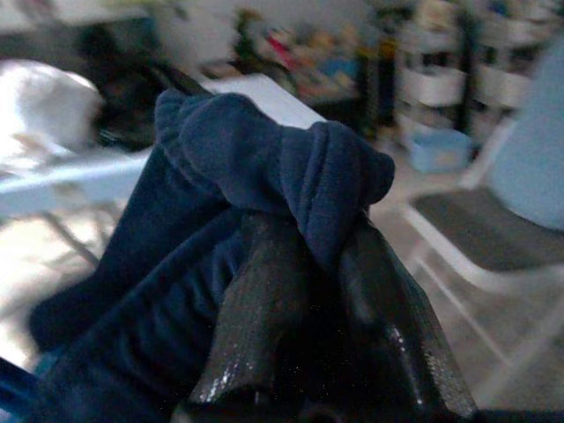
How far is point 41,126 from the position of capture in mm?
497

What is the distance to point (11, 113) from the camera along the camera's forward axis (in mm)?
481

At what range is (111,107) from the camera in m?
0.589

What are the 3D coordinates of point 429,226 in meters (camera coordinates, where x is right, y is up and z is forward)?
(0.351, -0.041, 0.851)

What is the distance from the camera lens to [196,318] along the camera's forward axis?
94 mm

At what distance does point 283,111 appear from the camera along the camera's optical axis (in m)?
0.666

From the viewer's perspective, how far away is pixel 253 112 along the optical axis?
0.284 feet

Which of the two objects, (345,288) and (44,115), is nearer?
(345,288)

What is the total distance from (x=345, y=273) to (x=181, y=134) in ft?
0.179

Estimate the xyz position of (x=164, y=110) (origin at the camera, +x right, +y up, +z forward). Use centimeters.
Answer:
(-3.8, 3.2, 11.4)

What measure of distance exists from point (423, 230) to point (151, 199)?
85.4 centimetres

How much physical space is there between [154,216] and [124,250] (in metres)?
0.014

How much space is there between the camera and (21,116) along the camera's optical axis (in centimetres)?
48.2

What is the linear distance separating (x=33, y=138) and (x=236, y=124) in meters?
0.548

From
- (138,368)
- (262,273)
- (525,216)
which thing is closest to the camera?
(262,273)

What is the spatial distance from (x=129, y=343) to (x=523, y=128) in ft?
3.299

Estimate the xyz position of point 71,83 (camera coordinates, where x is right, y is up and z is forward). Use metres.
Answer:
(-0.334, 0.199, 0.561)

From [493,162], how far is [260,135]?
101.7 cm

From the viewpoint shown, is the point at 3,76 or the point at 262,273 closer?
the point at 262,273

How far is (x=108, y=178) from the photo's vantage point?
47.4cm

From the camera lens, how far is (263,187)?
7.6 centimetres

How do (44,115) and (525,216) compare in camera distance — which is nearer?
(44,115)

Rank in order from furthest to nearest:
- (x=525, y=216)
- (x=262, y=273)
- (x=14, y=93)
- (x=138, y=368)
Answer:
(x=525, y=216) > (x=14, y=93) > (x=138, y=368) > (x=262, y=273)
